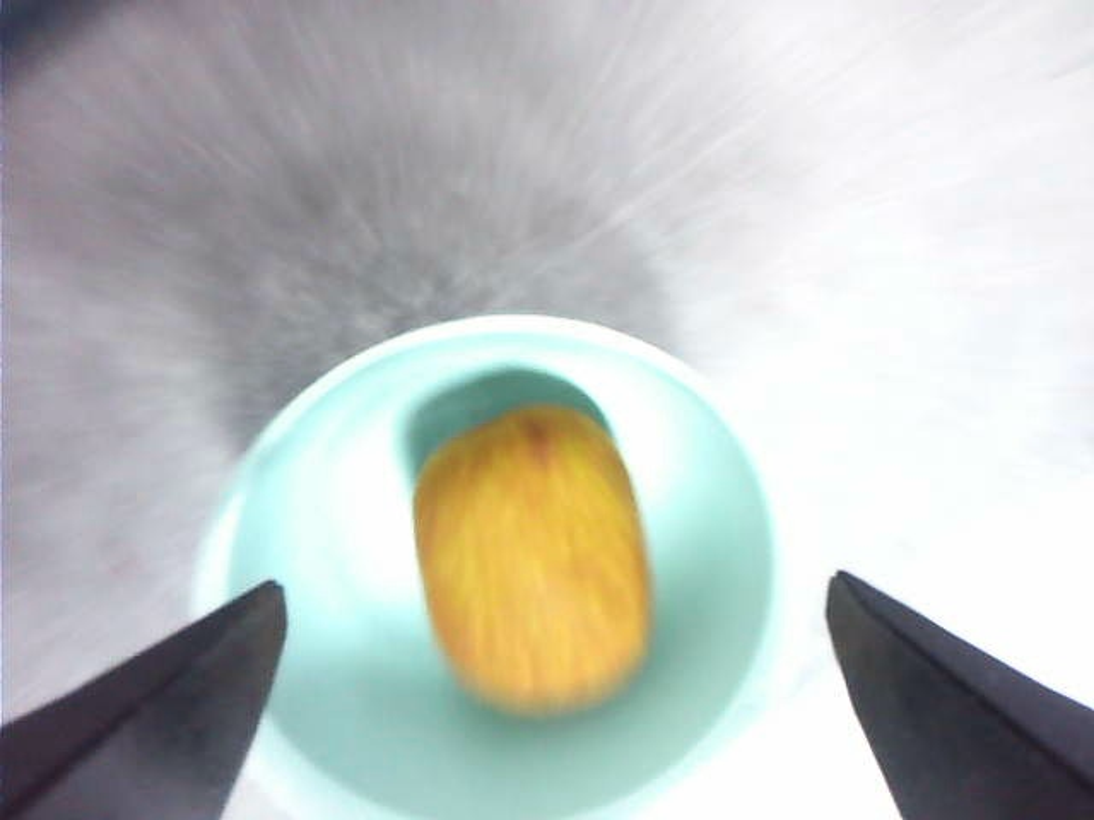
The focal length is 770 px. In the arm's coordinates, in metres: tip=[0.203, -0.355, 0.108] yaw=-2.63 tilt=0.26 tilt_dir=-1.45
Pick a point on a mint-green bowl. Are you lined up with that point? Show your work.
Mint-green bowl: pixel (370, 733)
Going straight down, the gripper lands at: (540, 517)
Error right in the picture ~ -0.041 m
Error up in the picture ~ -0.055 m
Picture right, in the arm's axes = (cos(yaw), sin(yaw)) = (cos(-2.63), sin(-2.63)) = (-0.872, -0.490)
Picture up, in the arm's axes = (-sin(yaw), cos(yaw)) = (0.490, -0.872)
Move = error right * picture right + error up * picture up = -0.041 * (-0.872, -0.490) + (-0.055) * (0.490, -0.872) = (0.009, 0.068) m
Target = tip + move = (0.203, -0.355) + (0.009, 0.068) = (0.212, -0.287) m
Distance to move = sqrt(0.009**2 + 0.068**2) = 0.069 m
Lined up (within 0.02 m)? 0.069 >= 0.02, so no
